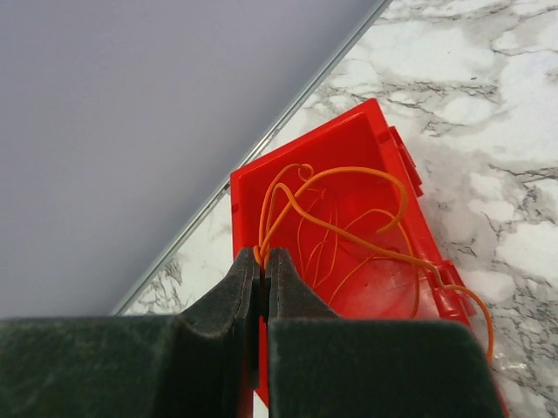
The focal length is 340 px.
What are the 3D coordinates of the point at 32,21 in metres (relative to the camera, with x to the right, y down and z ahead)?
(-0.200, -0.152, 0.272)

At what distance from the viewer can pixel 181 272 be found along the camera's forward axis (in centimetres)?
36.9

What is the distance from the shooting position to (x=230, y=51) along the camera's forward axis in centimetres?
36.6

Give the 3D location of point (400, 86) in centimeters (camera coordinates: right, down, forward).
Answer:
(10.9, -11.3, 31.0)

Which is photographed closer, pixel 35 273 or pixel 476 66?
pixel 476 66

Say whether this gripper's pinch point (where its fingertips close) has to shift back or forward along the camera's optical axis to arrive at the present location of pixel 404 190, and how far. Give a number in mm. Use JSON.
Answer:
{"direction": "forward", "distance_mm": 25}

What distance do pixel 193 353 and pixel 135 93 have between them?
35.1 cm

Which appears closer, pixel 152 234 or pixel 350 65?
pixel 350 65

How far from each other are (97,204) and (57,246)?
6.6 cm

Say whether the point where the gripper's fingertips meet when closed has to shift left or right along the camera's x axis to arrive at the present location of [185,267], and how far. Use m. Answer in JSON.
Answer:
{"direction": "left", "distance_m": 0.097}

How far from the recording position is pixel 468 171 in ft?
0.801

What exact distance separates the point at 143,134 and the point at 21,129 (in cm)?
10.5

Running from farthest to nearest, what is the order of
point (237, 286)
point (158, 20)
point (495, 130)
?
point (158, 20) > point (495, 130) > point (237, 286)

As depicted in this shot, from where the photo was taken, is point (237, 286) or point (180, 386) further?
point (237, 286)

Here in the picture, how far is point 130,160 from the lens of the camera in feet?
1.215

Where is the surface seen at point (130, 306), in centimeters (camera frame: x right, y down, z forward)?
(-17.7, 11.2, 39.9)

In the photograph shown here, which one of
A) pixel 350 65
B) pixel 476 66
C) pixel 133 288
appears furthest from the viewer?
pixel 133 288

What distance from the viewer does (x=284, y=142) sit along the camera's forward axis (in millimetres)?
363

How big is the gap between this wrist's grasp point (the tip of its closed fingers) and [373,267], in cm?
12.7

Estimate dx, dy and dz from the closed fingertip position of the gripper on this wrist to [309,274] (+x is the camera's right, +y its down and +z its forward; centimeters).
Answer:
(2.8, 3.2, 12.7)

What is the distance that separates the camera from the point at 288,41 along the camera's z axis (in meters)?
0.395

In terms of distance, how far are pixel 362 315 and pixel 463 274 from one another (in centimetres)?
7.2

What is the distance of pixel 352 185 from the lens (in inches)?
10.79

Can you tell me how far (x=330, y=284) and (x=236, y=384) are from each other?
210mm

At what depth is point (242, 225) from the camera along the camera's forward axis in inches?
9.27

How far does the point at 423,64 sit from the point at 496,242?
17.8 centimetres

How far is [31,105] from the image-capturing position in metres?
0.300
